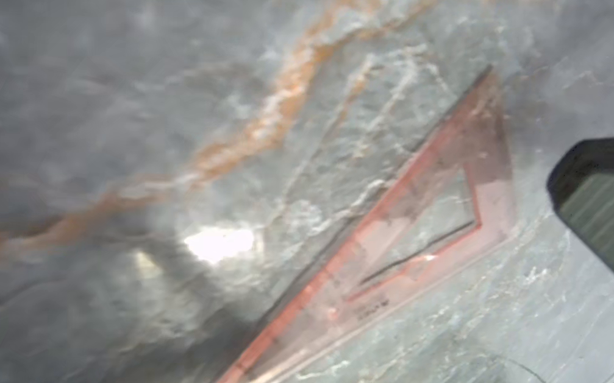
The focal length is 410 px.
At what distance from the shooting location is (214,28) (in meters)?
0.07

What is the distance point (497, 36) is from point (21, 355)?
123 mm

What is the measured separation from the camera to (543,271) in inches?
7.95

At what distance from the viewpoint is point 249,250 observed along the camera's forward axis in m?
0.09

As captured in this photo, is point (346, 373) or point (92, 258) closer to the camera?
point (92, 258)

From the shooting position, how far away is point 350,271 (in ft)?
0.36

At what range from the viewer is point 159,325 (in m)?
0.08

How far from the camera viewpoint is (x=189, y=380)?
86 millimetres

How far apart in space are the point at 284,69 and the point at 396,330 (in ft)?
0.31

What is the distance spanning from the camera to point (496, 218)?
0.497 feet

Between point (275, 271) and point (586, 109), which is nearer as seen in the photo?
point (275, 271)

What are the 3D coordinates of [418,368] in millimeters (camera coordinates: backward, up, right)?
(-159, -64, 42)

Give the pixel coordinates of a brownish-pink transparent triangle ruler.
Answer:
(292, 348)

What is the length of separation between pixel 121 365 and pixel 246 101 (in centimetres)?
5.3

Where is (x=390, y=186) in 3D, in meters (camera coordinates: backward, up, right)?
(-0.108, 0.001, 0.020)

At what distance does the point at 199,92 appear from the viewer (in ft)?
0.22

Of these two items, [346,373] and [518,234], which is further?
[518,234]

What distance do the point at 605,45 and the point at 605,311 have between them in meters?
0.23
